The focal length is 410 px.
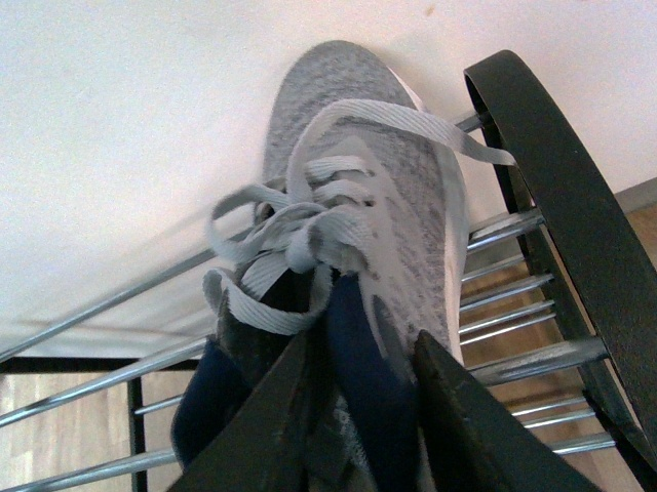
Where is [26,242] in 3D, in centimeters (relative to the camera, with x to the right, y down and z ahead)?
(-23.1, -0.6, 30.9)

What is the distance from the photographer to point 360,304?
0.084 meters

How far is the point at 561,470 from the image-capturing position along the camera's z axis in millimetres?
59

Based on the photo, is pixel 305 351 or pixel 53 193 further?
pixel 53 193

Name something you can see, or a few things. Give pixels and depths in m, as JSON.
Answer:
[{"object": "navy collar", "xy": [349, 337], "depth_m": 0.081}]

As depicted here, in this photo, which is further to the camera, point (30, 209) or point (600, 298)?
point (30, 209)

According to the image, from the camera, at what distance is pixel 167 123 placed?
23.6cm

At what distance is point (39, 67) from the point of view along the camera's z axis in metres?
0.192

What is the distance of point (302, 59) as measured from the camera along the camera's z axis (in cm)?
20.7

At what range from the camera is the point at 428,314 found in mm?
118

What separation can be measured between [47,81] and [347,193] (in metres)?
0.185

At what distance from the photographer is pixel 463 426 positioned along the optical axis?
0.069 m

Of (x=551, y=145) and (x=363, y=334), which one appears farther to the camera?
(x=551, y=145)

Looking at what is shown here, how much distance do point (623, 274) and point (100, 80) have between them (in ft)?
0.774

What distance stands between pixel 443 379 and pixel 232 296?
49 millimetres

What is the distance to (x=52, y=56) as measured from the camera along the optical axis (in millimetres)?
189

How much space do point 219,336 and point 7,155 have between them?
0.739ft

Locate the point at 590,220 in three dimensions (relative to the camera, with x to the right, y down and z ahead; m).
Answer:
(0.073, -0.008, 0.113)
